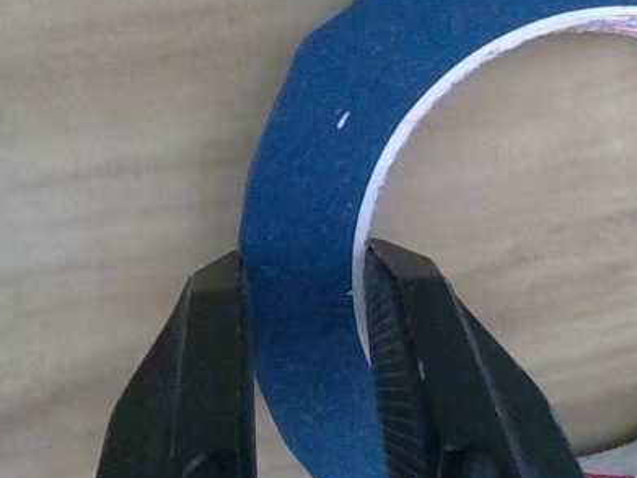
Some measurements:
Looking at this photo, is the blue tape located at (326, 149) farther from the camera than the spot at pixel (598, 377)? no
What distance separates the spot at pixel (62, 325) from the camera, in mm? approx. 106 mm
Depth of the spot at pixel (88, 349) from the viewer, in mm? approx. 108 mm
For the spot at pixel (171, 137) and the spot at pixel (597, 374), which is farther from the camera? the spot at pixel (597, 374)
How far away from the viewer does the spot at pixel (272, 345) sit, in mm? approx. 97 mm
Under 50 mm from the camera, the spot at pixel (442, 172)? no
